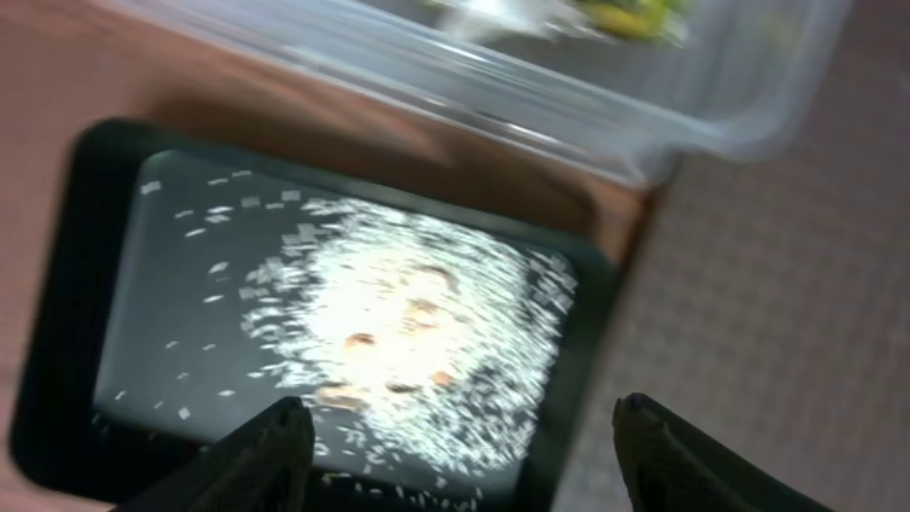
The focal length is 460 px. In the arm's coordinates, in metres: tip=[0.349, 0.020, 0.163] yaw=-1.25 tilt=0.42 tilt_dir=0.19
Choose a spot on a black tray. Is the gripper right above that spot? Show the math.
Black tray: at (90, 450)
Going straight down, the gripper lands at: (439, 304)
Error right in the picture ~ -0.193 m
Error up in the picture ~ -0.082 m
Picture right, in the arm's axes = (cos(yaw), sin(yaw)) = (cos(-1.25), sin(-1.25)) = (0.315, -0.949)
Picture up, in the arm's axes = (-sin(yaw), cos(yaw)) = (0.949, 0.315)
Move = error right * picture right + error up * picture up = -0.193 * (0.315, -0.949) + (-0.082) * (0.949, 0.315) = (-0.139, 0.157) m
New position = tip + move = (0.349, 0.020) + (-0.139, 0.157) = (0.210, 0.177) m
Length of the move = sqrt((-0.139)**2 + 0.157**2) = 0.210 m
Lined up (within 0.02 m)? 0.210 >= 0.02, so no
